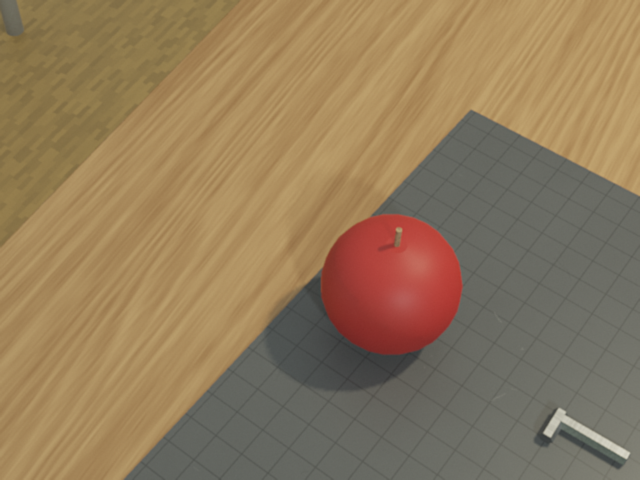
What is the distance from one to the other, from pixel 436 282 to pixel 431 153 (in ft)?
0.431

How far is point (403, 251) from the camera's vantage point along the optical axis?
420mm

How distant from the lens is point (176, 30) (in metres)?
1.594

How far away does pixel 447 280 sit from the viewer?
42.3 centimetres

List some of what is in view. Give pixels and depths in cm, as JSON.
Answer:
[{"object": "hex key", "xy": [581, 434], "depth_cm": 42.8}]

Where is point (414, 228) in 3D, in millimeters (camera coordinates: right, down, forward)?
(41, -5, 430)

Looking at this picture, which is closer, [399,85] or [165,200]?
[165,200]

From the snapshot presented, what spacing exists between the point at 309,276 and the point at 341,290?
0.202 ft

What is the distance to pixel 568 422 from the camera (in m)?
0.431

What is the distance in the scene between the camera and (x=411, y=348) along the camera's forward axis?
432mm

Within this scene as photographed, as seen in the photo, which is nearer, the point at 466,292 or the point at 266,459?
the point at 266,459

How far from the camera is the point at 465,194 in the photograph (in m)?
0.517

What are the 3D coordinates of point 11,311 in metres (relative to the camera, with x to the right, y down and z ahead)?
(-0.144, 0.033, 0.466)

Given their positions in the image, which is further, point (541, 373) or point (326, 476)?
point (541, 373)

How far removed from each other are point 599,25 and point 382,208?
0.202 meters

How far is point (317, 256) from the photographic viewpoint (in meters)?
0.491

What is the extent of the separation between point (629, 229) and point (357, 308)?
168 mm

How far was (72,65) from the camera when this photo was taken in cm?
153.7
